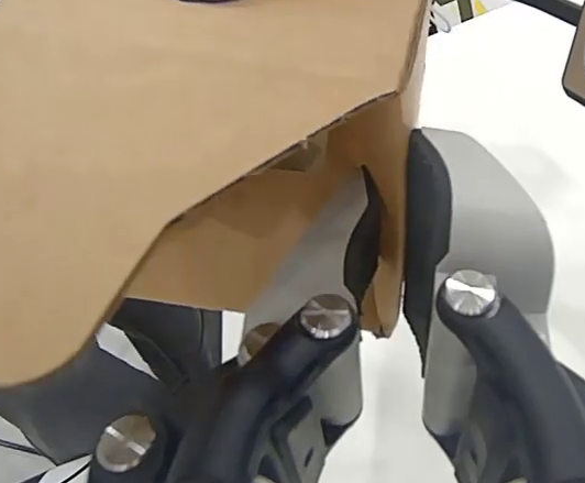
Is pixel [198, 413] out past 0.06 meters from the camera? (yes/no) Yes
Is pixel [556, 222] out past 0.7 meters from the camera? (yes/no) No
Is pixel [488, 273] out past 0.2 meters from the camera? (yes/no) No
Is pixel [44, 295] out past 0.04 meters from the camera? (yes/no) Yes
Is pixel [487, 280] out past 0.1 meters from the camera? (yes/no) No
